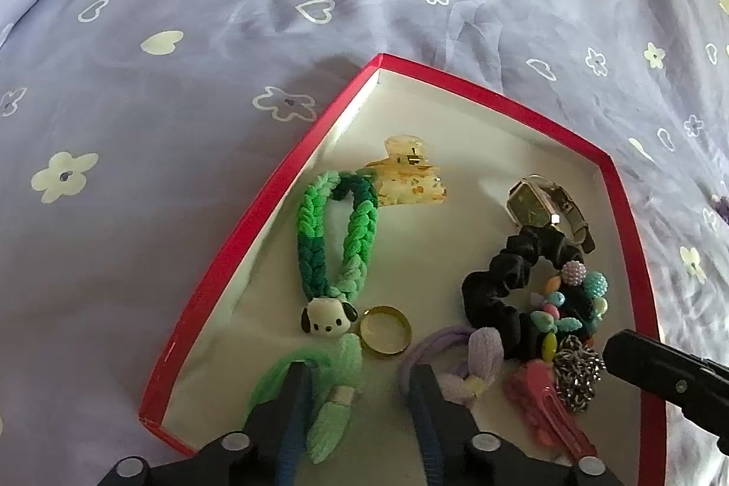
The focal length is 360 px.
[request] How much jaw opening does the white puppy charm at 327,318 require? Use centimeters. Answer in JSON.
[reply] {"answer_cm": 1.4}
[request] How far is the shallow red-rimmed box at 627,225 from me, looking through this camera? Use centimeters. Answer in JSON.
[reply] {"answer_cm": 20.0}
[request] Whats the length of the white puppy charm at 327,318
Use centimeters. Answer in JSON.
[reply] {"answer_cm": 2.1}
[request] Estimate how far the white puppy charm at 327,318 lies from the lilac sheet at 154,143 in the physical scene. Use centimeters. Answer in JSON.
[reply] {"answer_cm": 14.4}
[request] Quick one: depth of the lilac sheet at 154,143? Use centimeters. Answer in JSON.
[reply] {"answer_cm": 17.1}
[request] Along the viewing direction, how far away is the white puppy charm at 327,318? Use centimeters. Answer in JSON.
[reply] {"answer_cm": 13.6}
